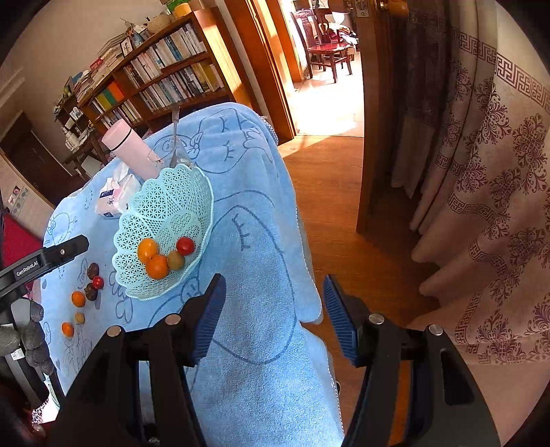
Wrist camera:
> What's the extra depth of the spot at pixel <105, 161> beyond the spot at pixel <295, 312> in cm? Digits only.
141.4
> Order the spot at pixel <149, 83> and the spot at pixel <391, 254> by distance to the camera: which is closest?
spot at pixel <391, 254>
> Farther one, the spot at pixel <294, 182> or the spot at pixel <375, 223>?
spot at pixel <294, 182>
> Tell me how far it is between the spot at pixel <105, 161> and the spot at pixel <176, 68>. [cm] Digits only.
140.1
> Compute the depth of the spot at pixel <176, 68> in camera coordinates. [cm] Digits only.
88.8
